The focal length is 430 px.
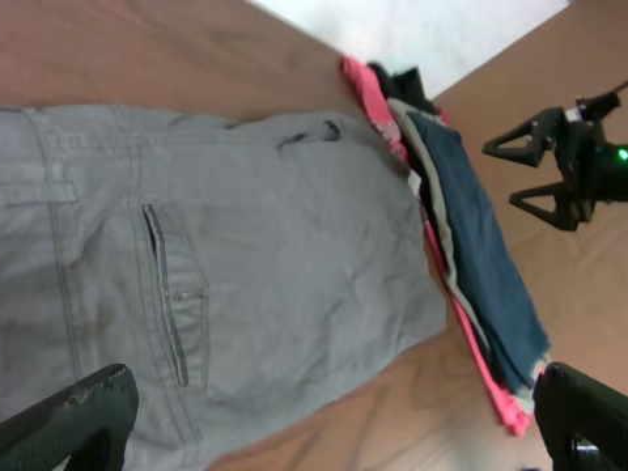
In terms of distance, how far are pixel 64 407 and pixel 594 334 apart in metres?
0.991

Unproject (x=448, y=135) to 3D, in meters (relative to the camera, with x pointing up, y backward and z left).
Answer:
(0.201, -0.838, -0.270)

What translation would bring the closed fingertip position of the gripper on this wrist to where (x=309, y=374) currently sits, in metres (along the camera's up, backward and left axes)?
(-0.078, -0.248, 0.008)

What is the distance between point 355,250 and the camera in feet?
1.596

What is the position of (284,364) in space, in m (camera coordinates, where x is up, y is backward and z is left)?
(-0.099, -0.328, 0.022)

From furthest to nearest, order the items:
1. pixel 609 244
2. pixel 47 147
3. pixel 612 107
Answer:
pixel 609 244, pixel 612 107, pixel 47 147

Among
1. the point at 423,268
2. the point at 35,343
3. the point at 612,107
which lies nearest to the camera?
the point at 35,343

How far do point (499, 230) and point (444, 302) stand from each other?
345 mm

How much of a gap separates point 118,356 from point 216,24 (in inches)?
16.01

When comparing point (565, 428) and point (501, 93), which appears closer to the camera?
point (565, 428)

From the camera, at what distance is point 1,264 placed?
0.231 m

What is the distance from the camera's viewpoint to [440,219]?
2.236 ft

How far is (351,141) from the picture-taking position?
56.7cm

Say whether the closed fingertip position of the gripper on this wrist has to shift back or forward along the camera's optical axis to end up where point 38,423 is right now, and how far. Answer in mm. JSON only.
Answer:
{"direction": "back", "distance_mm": 26}

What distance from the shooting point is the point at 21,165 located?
246mm

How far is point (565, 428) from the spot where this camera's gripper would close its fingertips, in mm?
48

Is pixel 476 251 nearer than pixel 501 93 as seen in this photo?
Yes

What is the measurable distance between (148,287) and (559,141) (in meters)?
0.403

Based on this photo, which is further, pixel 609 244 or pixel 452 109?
pixel 452 109

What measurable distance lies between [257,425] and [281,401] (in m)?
0.030

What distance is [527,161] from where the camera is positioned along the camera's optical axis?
0.416 m

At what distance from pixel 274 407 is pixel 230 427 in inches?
1.63

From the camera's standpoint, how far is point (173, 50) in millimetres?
427

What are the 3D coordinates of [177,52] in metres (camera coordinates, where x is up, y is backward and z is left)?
(0.181, -0.429, 0.135)

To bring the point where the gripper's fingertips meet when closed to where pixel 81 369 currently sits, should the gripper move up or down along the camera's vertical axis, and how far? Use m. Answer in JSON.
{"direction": "down", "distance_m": 0.037}

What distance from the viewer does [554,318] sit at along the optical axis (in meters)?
0.876

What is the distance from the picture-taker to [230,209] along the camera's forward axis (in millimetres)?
347
